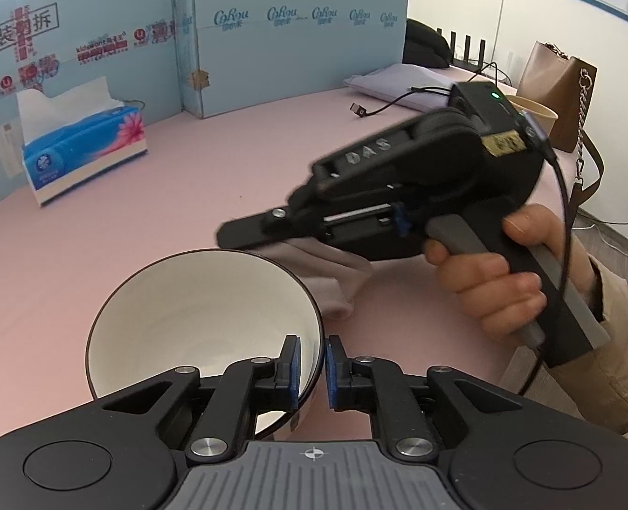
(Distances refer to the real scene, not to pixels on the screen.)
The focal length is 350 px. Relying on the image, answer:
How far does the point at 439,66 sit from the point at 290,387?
105.0cm

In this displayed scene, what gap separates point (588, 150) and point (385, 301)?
711mm

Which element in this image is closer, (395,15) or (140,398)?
(140,398)

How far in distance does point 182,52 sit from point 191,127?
4.76 inches

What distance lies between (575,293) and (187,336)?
0.674 ft

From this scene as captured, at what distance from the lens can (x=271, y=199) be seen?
31.7 cm

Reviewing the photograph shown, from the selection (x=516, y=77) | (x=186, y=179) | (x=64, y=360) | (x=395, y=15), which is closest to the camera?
(x=64, y=360)

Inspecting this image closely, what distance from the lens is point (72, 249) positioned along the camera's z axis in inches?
10.10

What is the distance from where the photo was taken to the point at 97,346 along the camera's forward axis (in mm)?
129

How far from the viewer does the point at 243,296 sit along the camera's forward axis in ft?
0.556

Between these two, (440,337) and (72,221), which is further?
(72,221)

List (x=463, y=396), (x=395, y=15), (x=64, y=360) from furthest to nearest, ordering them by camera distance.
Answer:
(x=395, y=15), (x=64, y=360), (x=463, y=396)

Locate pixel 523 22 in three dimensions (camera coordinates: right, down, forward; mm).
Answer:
(1143, -1287, 1330)

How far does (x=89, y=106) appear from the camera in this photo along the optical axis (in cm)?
35.3

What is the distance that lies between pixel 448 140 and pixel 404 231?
0.064 meters

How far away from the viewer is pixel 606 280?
0.569 feet

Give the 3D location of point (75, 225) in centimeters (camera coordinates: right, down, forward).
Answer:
(-23.1, -3.0, 28.1)

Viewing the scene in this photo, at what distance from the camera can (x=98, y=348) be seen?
0.129m

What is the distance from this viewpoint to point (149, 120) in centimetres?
46.0

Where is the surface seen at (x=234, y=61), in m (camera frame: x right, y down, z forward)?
(-0.116, -0.284, 0.446)

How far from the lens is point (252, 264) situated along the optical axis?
0.170 meters

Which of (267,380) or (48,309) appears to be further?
(48,309)

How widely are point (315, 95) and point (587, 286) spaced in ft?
1.714
